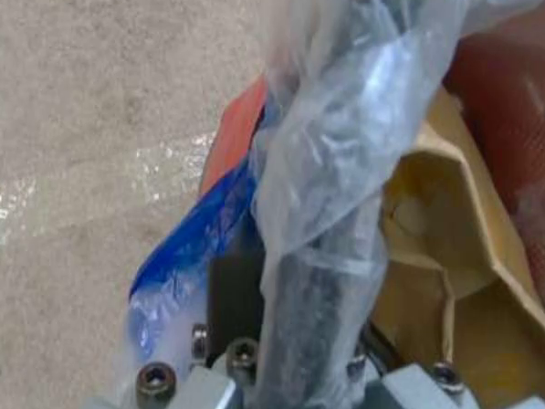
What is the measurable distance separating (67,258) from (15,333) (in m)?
0.066

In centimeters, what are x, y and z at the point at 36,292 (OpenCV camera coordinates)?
(-21.4, 5.9, 38.0)

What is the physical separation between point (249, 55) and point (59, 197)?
0.221m

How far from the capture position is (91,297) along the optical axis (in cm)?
39.5

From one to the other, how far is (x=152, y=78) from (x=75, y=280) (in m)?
0.166

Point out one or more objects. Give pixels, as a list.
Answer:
- brown bag (462, 280)

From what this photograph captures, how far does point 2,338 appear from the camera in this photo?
36.5cm

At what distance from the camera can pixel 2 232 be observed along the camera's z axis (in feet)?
1.235

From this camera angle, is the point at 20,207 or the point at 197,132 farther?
the point at 197,132

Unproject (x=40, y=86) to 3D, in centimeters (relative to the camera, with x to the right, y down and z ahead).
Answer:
(-21.9, -8.4, 40.4)

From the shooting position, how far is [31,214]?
387 mm

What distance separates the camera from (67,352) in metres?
0.381

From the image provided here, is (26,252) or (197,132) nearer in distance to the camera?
(26,252)

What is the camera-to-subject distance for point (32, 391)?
1.206ft

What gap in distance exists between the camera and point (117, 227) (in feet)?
1.346

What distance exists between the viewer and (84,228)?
40.1cm

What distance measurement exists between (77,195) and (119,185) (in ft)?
0.129

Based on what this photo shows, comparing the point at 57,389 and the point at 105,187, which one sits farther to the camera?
the point at 105,187
